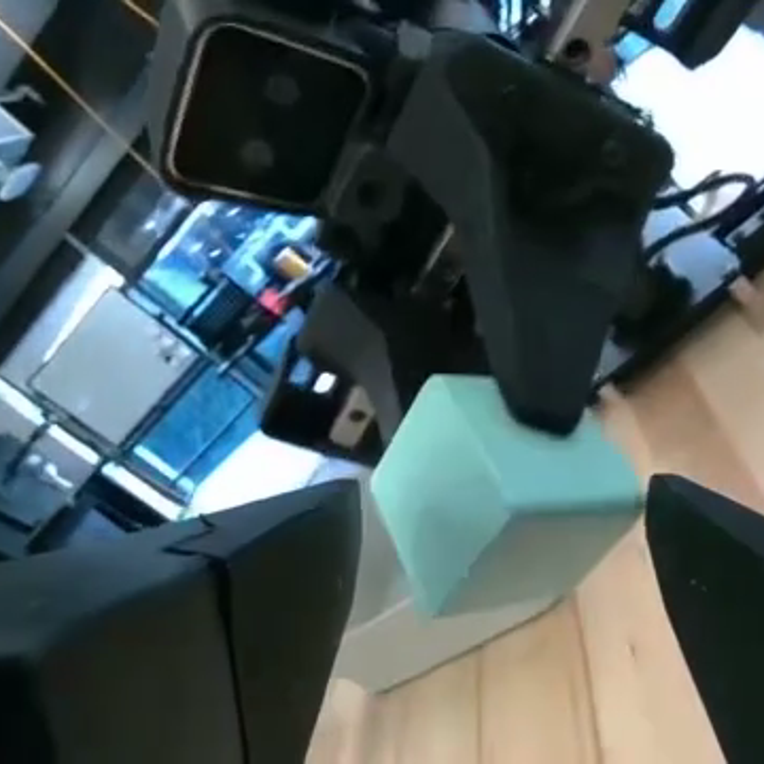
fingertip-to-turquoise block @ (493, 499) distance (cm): 1.2
